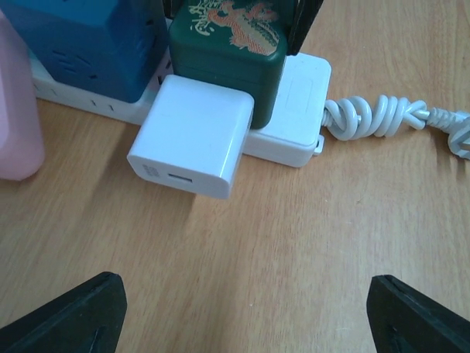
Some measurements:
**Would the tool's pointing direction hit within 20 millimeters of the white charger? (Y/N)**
N

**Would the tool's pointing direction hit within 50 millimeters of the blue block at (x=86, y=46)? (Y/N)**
N

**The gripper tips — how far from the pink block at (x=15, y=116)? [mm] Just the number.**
150

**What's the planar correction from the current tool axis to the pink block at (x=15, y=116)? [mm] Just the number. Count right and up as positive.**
-121, 35

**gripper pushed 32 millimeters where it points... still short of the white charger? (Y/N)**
Y

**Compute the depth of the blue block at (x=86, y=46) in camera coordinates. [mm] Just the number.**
153

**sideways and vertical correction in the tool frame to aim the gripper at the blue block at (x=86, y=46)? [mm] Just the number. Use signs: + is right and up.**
-83, 68

